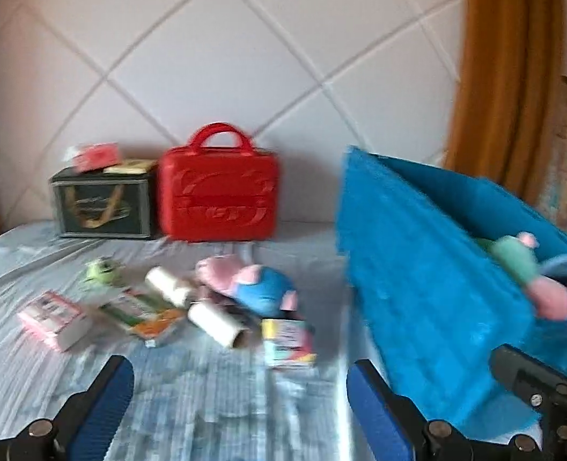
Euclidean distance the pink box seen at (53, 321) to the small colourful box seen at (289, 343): 40.5cm
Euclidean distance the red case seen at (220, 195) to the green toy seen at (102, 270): 33.1cm
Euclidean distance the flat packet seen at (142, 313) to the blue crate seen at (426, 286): 47.7cm
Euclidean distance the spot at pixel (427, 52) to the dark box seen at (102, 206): 107.8cm
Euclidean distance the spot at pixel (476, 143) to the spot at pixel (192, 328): 100.0cm
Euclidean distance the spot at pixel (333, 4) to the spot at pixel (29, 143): 98.6cm
